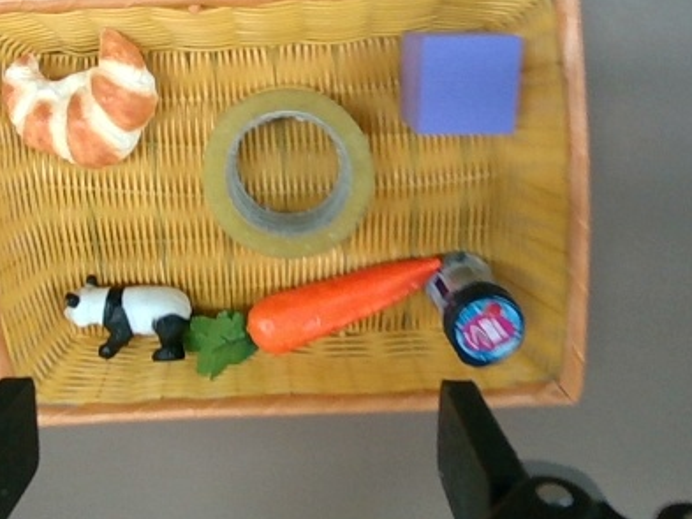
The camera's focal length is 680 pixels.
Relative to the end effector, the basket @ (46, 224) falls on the left.
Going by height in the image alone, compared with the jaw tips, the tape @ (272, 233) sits higher.
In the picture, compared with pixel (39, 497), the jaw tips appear higher.
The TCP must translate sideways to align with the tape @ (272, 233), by 4mm to the right.
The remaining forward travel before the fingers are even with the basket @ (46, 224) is 328mm.
